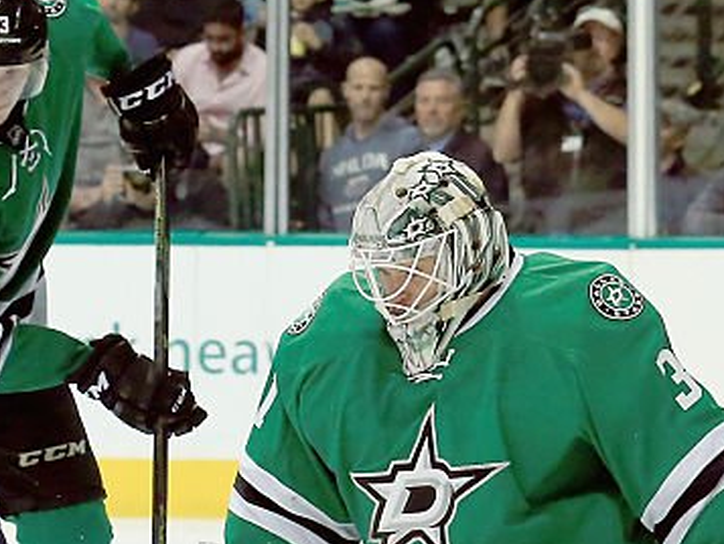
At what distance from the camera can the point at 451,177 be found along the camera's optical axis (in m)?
6.54

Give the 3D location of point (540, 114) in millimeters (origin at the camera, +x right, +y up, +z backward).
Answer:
(462, 407, -15261)

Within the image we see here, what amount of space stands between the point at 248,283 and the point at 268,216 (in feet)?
1.90

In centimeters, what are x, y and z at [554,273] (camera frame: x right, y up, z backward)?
(22, 0, -673)

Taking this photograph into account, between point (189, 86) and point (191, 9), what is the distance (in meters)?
0.33

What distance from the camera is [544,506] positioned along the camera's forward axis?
6548mm

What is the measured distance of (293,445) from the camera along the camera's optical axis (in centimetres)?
680

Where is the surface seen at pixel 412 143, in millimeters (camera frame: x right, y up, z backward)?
(133, 336, -15397)

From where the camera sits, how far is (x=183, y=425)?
24.8 ft

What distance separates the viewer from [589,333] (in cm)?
655

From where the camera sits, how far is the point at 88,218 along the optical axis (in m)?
15.6

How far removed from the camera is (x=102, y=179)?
51.3 feet

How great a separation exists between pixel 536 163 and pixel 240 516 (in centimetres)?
837

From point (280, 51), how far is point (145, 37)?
0.70 meters

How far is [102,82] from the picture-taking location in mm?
8101

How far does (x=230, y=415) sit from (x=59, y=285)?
1.75ft

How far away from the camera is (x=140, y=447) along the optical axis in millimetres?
14690
